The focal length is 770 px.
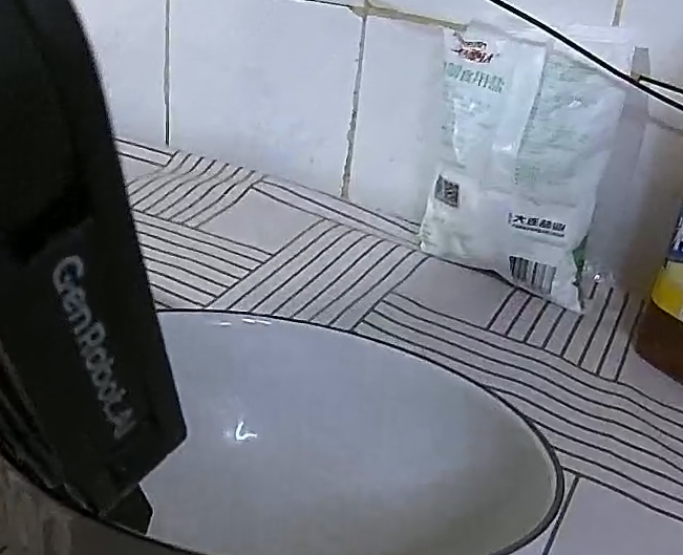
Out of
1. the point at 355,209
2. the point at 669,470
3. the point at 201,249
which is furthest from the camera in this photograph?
the point at 355,209

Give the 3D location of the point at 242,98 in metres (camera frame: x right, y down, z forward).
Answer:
(-0.067, -0.127, 0.537)

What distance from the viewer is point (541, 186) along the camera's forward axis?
40.5 centimetres

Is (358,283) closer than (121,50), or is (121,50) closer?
(358,283)

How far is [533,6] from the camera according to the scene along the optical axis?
417 mm

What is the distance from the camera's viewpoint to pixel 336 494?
16.4 centimetres

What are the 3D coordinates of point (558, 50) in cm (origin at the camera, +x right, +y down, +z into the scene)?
(11.7, -12.4, 39.8)

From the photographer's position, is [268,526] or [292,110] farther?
[292,110]

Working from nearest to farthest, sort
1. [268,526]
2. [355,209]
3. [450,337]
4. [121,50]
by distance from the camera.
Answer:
[268,526] → [450,337] → [355,209] → [121,50]

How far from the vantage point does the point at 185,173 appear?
0.529 m

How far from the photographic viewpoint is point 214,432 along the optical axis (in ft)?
0.555

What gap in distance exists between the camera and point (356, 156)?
51.9 centimetres

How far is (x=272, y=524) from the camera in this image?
15.8cm

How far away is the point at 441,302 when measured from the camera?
0.422m

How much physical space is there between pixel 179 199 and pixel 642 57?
29.6 centimetres

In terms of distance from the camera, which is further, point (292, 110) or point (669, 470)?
point (292, 110)

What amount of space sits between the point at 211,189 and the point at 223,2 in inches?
5.16

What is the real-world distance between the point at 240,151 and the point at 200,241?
0.126 m

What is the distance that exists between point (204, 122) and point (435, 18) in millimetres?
197

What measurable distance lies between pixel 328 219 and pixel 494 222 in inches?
4.49

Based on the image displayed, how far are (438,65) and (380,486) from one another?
0.350 meters

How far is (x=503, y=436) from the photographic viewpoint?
0.515ft

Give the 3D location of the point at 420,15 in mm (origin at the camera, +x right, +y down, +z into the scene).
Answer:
(49, -159, 453)
